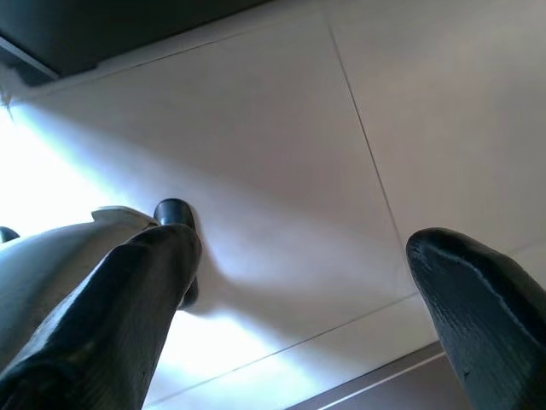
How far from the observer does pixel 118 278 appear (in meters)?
0.066

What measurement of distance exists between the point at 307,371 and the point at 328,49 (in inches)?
24.88

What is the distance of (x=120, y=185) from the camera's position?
2.014 ft

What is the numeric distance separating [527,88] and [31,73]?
42.10 inches

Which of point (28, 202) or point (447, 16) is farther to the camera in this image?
point (447, 16)

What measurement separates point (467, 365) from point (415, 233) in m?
0.035

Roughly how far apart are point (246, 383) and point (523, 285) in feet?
2.309

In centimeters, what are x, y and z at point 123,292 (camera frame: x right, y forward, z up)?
(-2.7, 6.3, -1.7)

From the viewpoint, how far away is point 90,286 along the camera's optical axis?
0.209ft

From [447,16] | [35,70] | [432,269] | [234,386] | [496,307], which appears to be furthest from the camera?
[447,16]

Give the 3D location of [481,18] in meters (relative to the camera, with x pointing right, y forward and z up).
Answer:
(0.504, 0.833, 0.443)

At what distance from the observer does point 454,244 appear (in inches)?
3.14

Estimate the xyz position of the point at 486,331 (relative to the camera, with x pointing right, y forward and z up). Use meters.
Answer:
(0.042, 0.067, -0.025)

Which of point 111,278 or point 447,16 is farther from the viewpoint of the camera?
point 447,16

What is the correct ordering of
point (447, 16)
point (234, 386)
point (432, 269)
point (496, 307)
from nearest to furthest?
point (496, 307) < point (432, 269) < point (234, 386) < point (447, 16)

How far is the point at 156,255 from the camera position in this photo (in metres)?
0.078

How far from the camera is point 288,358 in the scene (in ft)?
2.230

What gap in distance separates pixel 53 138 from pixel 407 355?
31.27 inches

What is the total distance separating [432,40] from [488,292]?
0.876m

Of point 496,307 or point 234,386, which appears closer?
point 496,307

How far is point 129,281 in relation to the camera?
0.216 ft

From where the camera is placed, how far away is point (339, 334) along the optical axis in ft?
2.236

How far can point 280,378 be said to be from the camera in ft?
2.234
